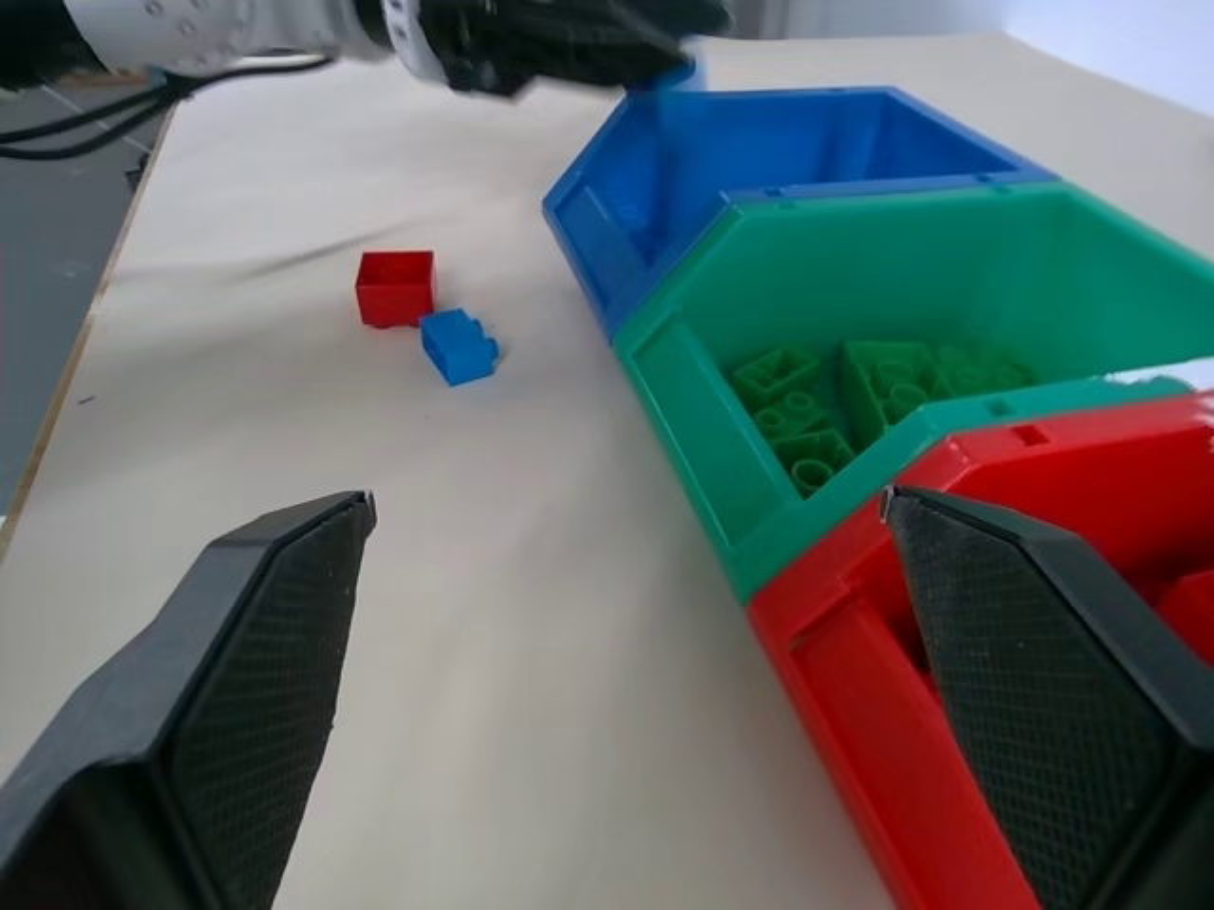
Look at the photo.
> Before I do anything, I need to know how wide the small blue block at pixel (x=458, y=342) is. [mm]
Around 25 millimetres, I'd say.
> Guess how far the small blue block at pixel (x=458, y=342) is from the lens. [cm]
The depth is 30.0 centimetres.
